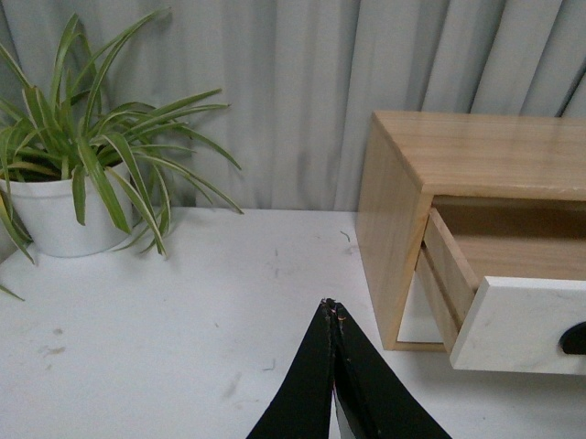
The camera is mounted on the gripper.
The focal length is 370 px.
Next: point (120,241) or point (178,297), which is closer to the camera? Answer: Point (178,297)
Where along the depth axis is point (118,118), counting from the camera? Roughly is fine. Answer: 55 centimetres
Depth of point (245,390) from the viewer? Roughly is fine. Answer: 37 centimetres
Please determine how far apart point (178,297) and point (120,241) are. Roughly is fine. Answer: 16 centimetres
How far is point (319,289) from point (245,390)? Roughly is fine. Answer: 18 centimetres
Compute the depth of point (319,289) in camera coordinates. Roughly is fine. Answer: 50 centimetres
